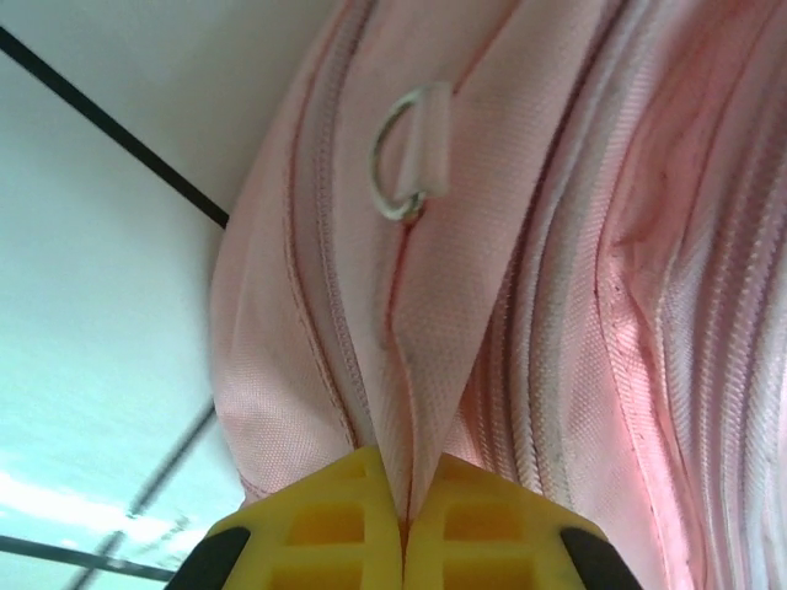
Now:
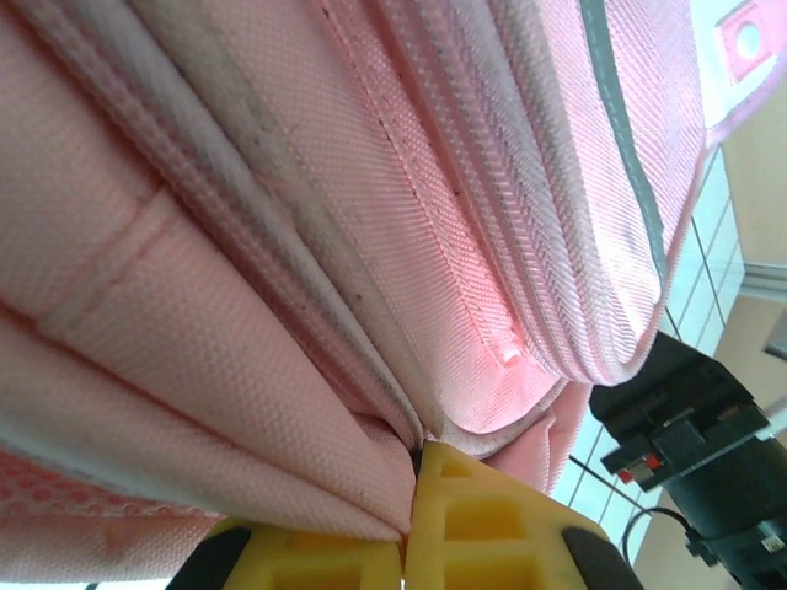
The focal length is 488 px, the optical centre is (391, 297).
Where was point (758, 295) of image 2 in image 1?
out of view
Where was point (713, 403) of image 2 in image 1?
out of view
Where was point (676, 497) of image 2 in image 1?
out of view
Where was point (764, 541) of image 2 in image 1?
out of view
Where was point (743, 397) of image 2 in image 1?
out of view
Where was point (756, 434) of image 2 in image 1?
out of view
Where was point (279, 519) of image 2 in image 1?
on the gripper
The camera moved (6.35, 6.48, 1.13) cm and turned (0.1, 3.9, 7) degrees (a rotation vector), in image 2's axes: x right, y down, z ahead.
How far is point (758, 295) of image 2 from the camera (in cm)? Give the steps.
Same point in image 1: out of view, so can't triangulate
Depth ≈ 79.0 cm
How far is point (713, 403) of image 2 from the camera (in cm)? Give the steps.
Same point in image 1: out of view, so can't triangulate
Depth ≈ 23.0 cm
